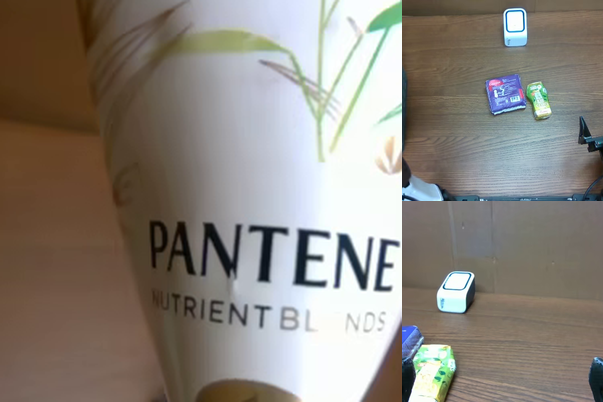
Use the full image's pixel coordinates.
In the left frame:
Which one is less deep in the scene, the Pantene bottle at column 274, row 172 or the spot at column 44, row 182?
the Pantene bottle at column 274, row 172
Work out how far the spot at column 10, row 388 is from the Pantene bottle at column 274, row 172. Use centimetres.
It comes to 52.3 cm.
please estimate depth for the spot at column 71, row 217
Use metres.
Maybe 0.626 m.
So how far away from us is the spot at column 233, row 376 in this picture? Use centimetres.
Estimated at 5.5 cm.
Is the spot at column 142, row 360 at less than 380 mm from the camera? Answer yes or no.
no
